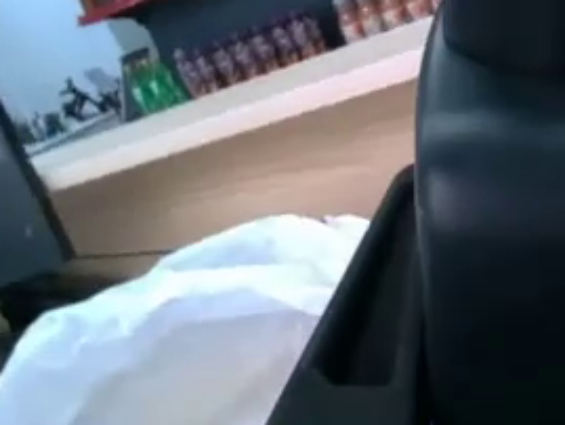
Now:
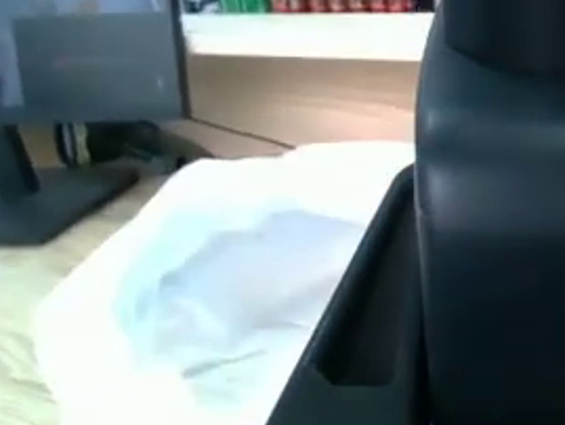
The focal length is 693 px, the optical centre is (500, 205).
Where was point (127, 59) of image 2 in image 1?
out of view
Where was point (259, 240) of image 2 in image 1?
[149, 373]
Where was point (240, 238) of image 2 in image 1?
[125, 379]
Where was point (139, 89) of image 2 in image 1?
[11, 245]
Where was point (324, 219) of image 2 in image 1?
[214, 326]
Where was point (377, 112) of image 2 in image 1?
[280, 183]
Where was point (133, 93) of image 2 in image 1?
[7, 252]
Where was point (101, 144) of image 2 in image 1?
[16, 307]
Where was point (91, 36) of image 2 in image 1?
out of view
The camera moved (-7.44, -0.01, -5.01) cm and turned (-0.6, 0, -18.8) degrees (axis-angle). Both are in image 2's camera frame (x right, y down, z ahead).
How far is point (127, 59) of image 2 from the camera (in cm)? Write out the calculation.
In image 1: out of view, so can't triangulate
Estimated depth ≈ 65.1 cm
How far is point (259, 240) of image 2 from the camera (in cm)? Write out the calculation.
In image 1: (149, 373)
Lens distortion: small
Without the rotation = (149, 373) rotated by (0.6, 0, 18.8) degrees = (115, 244)
Parallax in x = 115 - 259 = -144 px
Pixels from centre = 115 - 500 = -385 px
Depth = (focal length × move right - pixels from centre × move ahead) / parallax = (693 × (-7.44) - (-385) × (-5.01)) / (-144) = (-5155.92 - 1928.85) / (-144) = -7084.77 / (-144) = 49.2 cm
